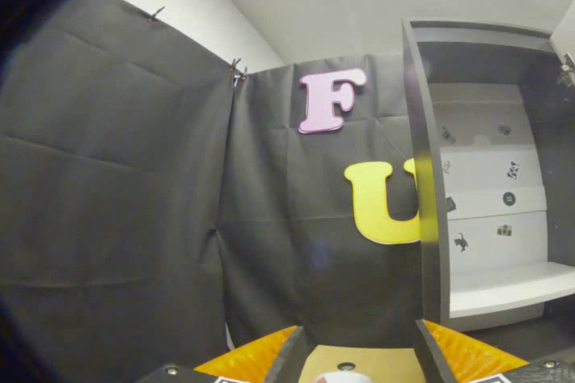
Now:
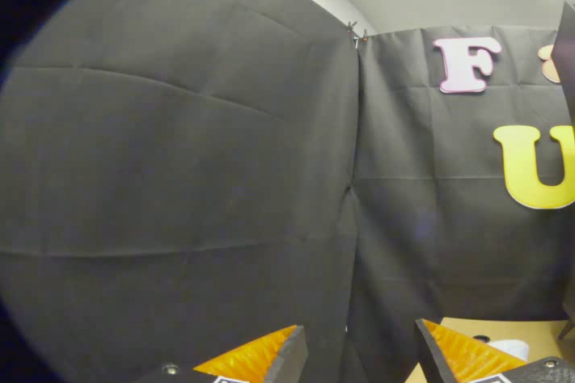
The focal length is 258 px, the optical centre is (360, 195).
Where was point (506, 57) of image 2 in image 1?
[371, 89]
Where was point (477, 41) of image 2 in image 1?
[343, 74]
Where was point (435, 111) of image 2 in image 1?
[291, 152]
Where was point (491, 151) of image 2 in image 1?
[341, 190]
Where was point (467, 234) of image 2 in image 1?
[321, 271]
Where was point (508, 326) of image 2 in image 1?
[378, 353]
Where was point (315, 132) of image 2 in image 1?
[178, 179]
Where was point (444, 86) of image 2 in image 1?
[302, 126]
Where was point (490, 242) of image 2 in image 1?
[345, 278]
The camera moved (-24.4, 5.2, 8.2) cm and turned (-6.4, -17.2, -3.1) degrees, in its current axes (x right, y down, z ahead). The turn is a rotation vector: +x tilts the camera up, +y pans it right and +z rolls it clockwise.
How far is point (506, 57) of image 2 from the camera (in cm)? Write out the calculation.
Same point in image 1: (371, 89)
Lens distortion: too large to triangulate
Depth by eye ≈ 79.7 cm
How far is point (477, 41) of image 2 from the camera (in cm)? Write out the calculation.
Same point in image 1: (343, 74)
Lens distortion: too large to triangulate
Depth by eye ≈ 84.8 cm
